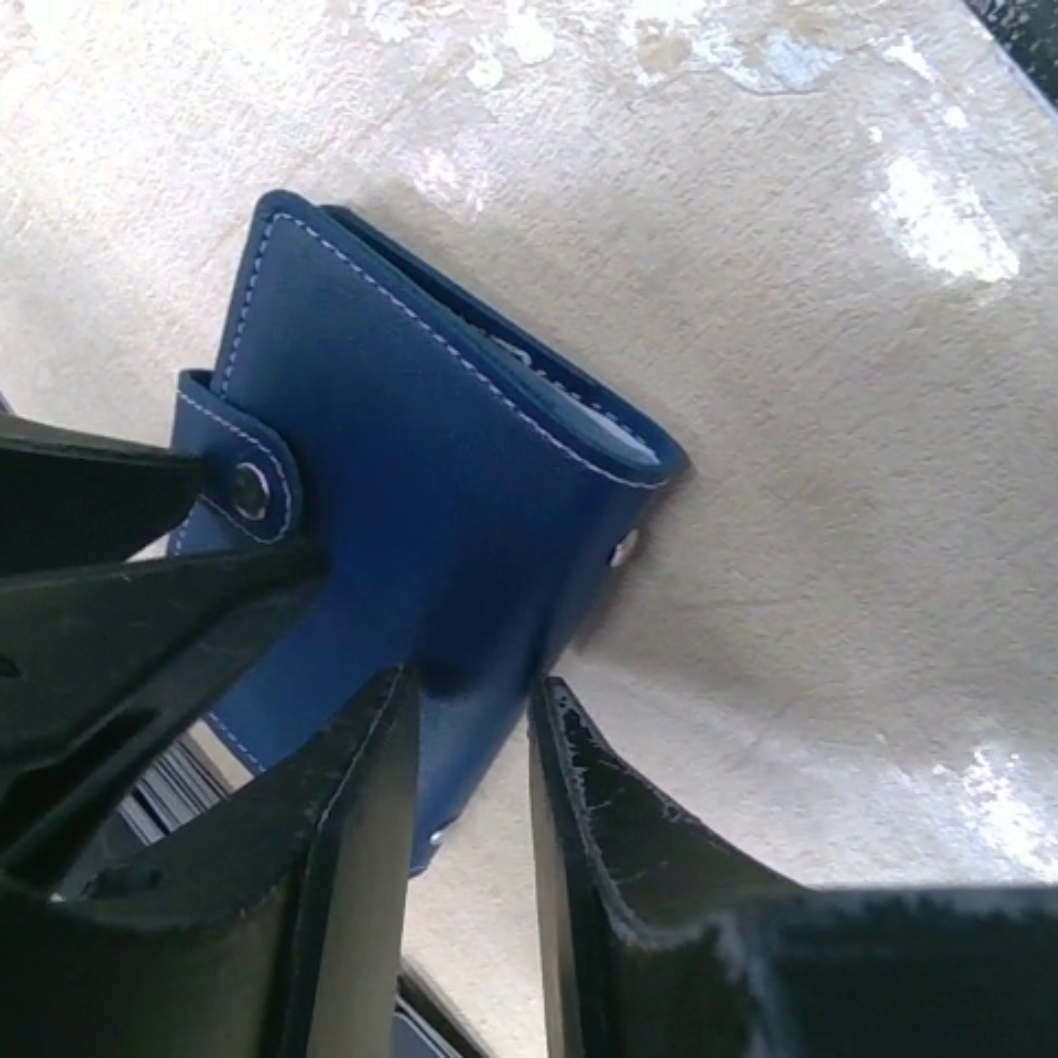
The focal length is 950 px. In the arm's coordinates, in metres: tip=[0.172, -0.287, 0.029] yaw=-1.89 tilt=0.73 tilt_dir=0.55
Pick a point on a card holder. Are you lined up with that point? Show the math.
Card holder: at (400, 435)
Going straight down, the gripper lands at: (481, 684)
Offset right in the picture ≈ -0.014 m
Offset up in the picture ≈ 0.039 m
Picture right, in the arm's axes = (cos(yaw), sin(yaw)) = (cos(-1.89), sin(-1.89)) = (-0.314, -0.949)
Picture up, in the arm's axes = (-sin(yaw), cos(yaw)) = (0.949, -0.314)
Move = offset right × picture right + offset up × picture up = -0.014 × (-0.314, -0.949) + 0.039 × (0.949, -0.314) = (0.041, 0.001) m
New position = tip + move = (0.172, -0.287) + (0.041, 0.001) = (0.213, -0.286) m
Length of the move = √(0.041² + 0.001²) = 0.041 m
Lined up (within 0.02 m)? 0.041 ≥ 0.02, so no
